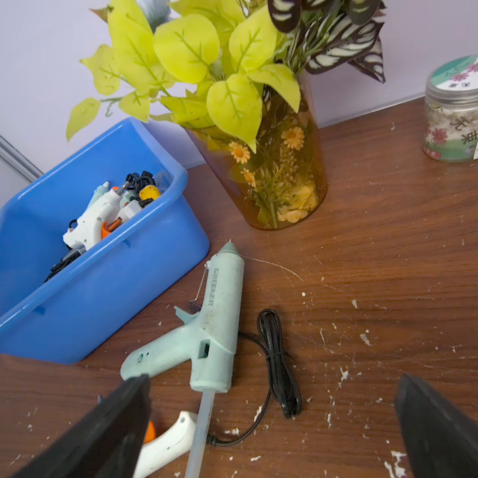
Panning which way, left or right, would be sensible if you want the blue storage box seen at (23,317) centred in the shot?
left
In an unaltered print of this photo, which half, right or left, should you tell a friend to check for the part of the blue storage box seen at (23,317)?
left
